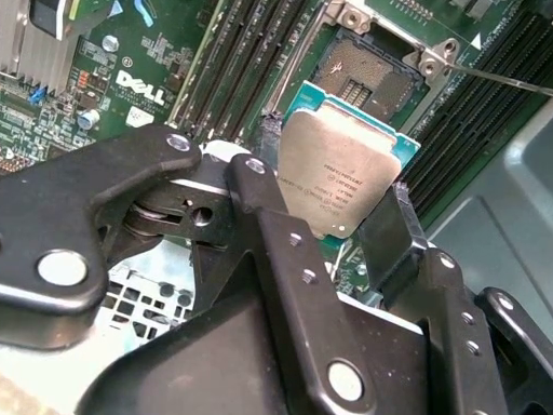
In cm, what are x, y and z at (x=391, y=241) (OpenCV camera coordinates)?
(3.7, 1.1, 13.4)

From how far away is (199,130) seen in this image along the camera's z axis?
0.233m

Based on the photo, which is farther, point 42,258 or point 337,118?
point 337,118

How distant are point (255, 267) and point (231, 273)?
0.010m

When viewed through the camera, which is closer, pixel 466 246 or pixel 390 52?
pixel 390 52

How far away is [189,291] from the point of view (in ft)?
1.109

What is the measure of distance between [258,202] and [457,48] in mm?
164

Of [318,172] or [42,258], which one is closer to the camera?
[42,258]

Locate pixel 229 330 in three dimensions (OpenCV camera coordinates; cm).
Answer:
(-0.7, 1.9, 6.8)

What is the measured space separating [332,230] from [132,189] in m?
0.089

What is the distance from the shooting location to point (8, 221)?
0.206 feet

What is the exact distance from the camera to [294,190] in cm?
14.9

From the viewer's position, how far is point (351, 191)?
0.487 feet

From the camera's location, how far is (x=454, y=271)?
4.58 inches

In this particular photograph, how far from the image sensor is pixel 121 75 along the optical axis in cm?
22.5

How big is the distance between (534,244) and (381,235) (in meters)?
0.100

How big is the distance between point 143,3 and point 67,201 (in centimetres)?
16.6

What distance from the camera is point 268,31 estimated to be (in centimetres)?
20.5

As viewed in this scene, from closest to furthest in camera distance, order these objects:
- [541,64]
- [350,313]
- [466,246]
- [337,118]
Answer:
1. [350,313]
2. [337,118]
3. [541,64]
4. [466,246]

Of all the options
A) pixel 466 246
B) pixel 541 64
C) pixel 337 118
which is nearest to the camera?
pixel 337 118

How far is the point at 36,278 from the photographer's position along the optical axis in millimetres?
57

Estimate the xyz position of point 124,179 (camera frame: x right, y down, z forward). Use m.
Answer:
(-0.029, -0.005, 0.084)

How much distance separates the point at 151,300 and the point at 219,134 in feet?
0.510
